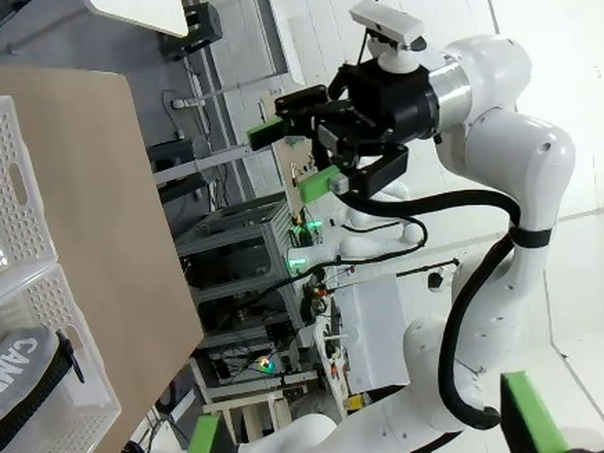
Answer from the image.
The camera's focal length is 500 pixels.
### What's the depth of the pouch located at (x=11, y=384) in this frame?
Maybe 0.5 meters.

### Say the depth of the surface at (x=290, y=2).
Depth: 3.6 meters.

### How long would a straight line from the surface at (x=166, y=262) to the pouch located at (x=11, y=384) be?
It's about 0.6 meters.

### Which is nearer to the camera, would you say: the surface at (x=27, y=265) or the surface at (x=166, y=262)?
Pretty sure it's the surface at (x=27, y=265).

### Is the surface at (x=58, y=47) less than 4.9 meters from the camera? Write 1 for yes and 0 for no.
1

